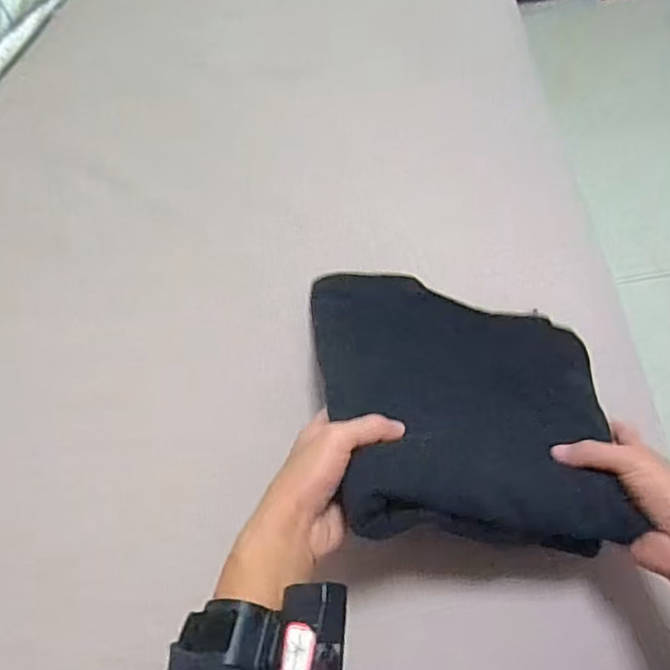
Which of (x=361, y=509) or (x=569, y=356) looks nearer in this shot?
(x=361, y=509)

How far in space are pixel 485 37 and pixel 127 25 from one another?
423 mm

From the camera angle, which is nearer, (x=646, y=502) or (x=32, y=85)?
(x=646, y=502)

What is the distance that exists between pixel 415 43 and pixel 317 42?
0.118 meters

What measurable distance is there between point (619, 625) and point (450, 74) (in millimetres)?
610

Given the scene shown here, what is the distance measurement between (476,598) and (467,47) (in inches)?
24.39

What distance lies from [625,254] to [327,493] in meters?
1.050

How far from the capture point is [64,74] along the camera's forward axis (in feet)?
2.564

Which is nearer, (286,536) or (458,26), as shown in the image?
(286,536)

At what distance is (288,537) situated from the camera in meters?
0.390

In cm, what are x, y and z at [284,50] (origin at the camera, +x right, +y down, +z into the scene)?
(-5.6, -33.3, 79.9)

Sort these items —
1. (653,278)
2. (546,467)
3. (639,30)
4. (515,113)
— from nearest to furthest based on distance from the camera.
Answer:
(546,467) < (515,113) < (653,278) < (639,30)

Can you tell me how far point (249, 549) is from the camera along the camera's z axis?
38.4cm

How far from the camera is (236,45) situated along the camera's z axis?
800 millimetres

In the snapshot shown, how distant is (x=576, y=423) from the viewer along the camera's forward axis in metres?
0.486

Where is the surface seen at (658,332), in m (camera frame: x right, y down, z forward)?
(0.643, -0.003, 1.222)

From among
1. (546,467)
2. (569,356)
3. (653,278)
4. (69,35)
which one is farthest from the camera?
(653,278)

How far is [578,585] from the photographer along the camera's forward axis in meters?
0.476

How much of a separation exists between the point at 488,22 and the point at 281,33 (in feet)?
0.816

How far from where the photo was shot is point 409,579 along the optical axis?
493mm

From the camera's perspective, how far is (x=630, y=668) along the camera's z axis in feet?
1.491

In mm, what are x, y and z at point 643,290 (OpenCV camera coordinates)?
(616, -87, 1231)

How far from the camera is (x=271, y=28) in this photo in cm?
81.5
